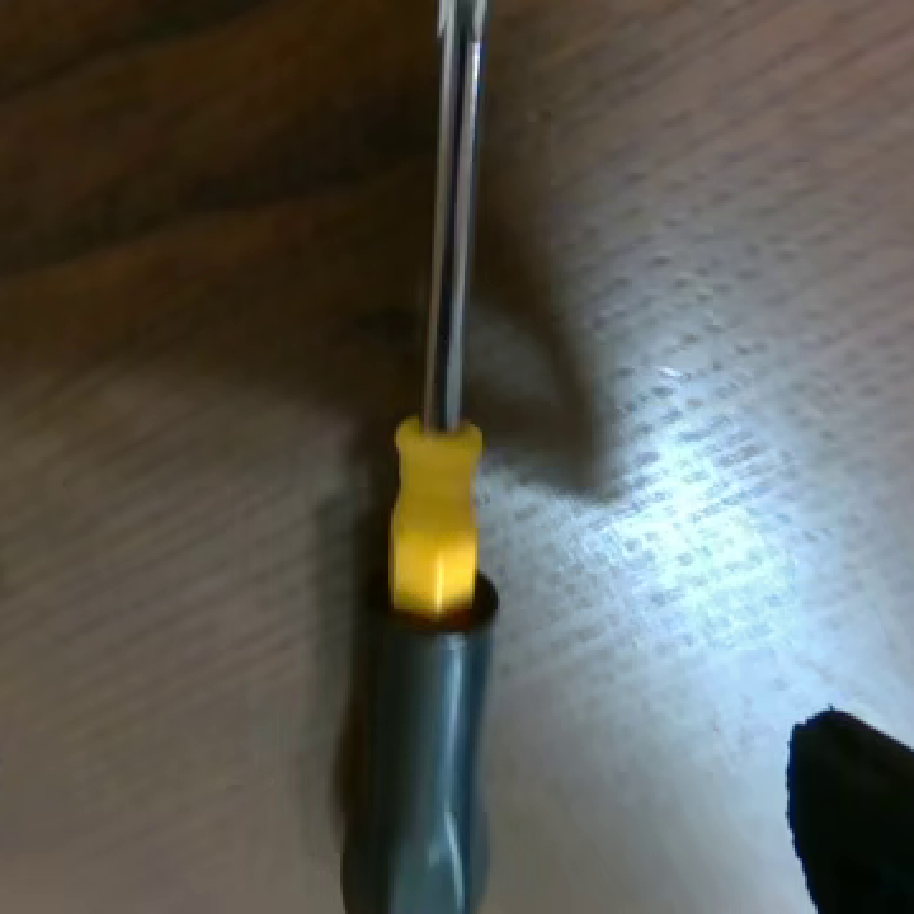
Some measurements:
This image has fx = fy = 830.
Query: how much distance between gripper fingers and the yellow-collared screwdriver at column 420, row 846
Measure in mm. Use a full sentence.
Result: The gap between the jaw tips and the yellow-collared screwdriver at column 420, row 846 is about 31 millimeters.
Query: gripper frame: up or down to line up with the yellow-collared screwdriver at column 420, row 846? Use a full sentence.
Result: In the tool frame, the vertical direction toward the yellow-collared screwdriver at column 420, row 846 is down.
